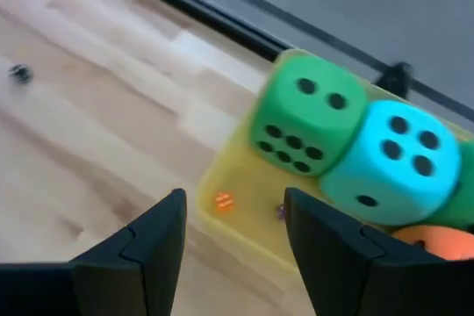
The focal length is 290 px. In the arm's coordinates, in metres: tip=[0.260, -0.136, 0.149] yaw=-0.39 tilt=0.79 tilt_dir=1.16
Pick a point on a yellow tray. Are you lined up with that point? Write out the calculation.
Yellow tray: pixel (242, 175)
Going straight down, the gripper lands at: (221, 253)
Error right in the image ≈ 0.022 m
Error up in the image ≈ 0.074 m
Image right, in the arm's axes = (cos(yaw), sin(yaw)) = (cos(-0.39), sin(-0.39)) = (0.925, -0.380)
Image up, in the arm's axes = (-sin(yaw), cos(yaw)) = (0.380, 0.925)
Move = error right · image right + error up · image up = 0.022 · (0.925, -0.380) + 0.074 · (0.380, 0.925) = (0.048, 0.060) m
New position = tip + move = (0.260, -0.136) + (0.048, 0.060) = (0.308, -0.076) m
Length of the move = √(0.048² + 0.060²) = 0.077 m
Lined up (within 0.02 m)? 0.077 ≥ 0.02, so no
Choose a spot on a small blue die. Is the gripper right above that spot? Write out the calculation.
Small blue die: pixel (388, 183)
Going straight down, the gripper lands at: (221, 253)
Error right in the image ≈ 0.123 m
Error up in the image ≈ 0.043 m
Image right, in the arm's axes = (cos(yaw), sin(yaw)) = (cos(-0.39), sin(-0.39)) = (0.925, -0.380)
Image up, in the arm's axes = (-sin(yaw), cos(yaw)) = (0.380, 0.925)
Move = error right · image right + error up · image up = 0.123 · (0.925, -0.380) + 0.043 · (0.380, 0.925) = (0.130, -0.007) m
New position = tip + move = (0.260, -0.136) + (0.130, -0.007) = (0.390, -0.143) m
Length of the move = √(0.130² + (-0.007)²) = 0.130 m
Lined up (within 0.02 m)? 0.130 ≥ 0.02, so no
